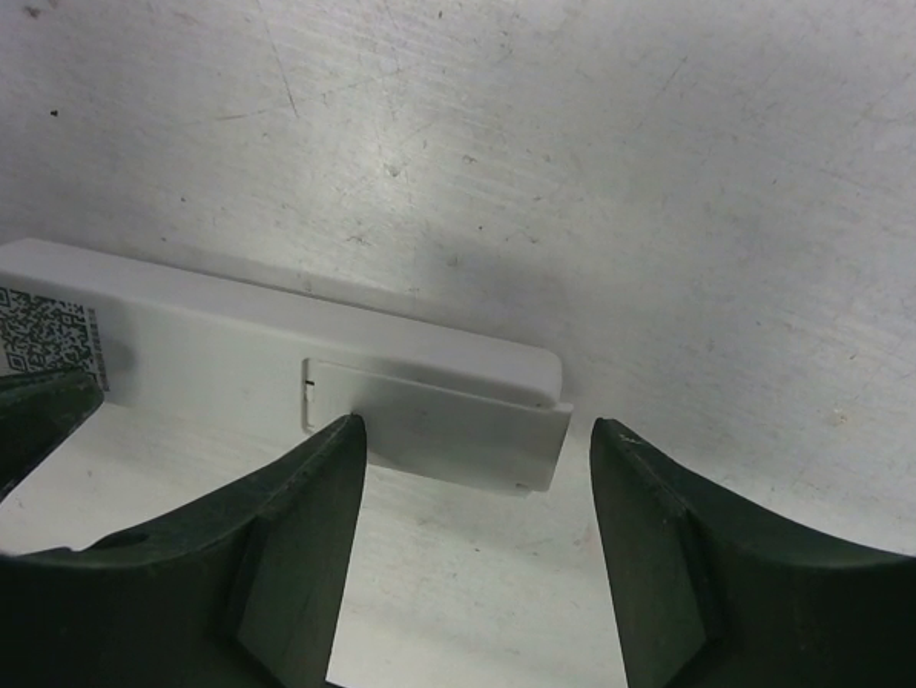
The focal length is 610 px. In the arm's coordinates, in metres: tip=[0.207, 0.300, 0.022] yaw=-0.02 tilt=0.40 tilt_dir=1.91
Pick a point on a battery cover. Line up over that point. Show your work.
Battery cover: at (461, 432)
Spot straight below the gripper: (475, 428)
Error right in the image ≈ -0.003 m
Error up in the image ≈ 0.002 m
Image right, in the arm's axes = (cos(yaw), sin(yaw)) = (cos(-0.02), sin(-0.02)) = (1.000, -0.020)
Image up, in the arm's axes = (-sin(yaw), cos(yaw)) = (0.020, 1.000)
Move = error right * image right + error up * image up = -0.003 * (1.000, -0.020) + 0.002 * (0.020, 1.000) = (-0.003, 0.002) m
Goal = tip + move = (0.207, 0.300) + (-0.003, 0.002) = (0.204, 0.302) m
Distance to move = sqrt((-0.003)^2 + 0.002^2) = 0.004 m
Lined up to begin with (within 0.02 m)? 0.004 < 0.02, so yes
